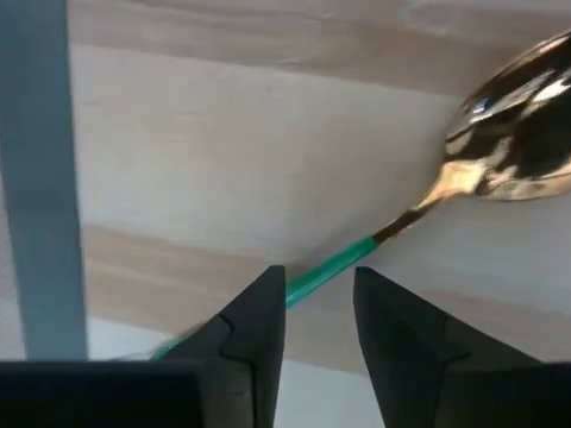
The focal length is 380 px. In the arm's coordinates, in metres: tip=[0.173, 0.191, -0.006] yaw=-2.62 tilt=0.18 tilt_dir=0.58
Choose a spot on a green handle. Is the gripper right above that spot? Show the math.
Green handle: at (308, 283)
Spot straight below the gripper: (323, 275)
Offset right in the picture ≈ -0.004 m
Offset up in the picture ≈ -0.003 m
Picture right, in the arm's axes = (cos(yaw), sin(yaw)) = (cos(-2.62), sin(-2.62)) = (-0.867, -0.498)
Picture up, in the arm's axes = (-sin(yaw), cos(yaw)) = (0.498, -0.867)
Move = offset right × picture right + offset up × picture up = -0.004 × (-0.867, -0.498) + (-0.003) × (0.498, -0.867) = (0.002, 0.005) m
New position = tip + move = (0.173, 0.191) + (0.002, 0.005) = (0.175, 0.196) m
Length of the move = √(0.002² + 0.005²) = 0.005 m
Lined up (within 0.02 m)? 0.005 < 0.02, so yes
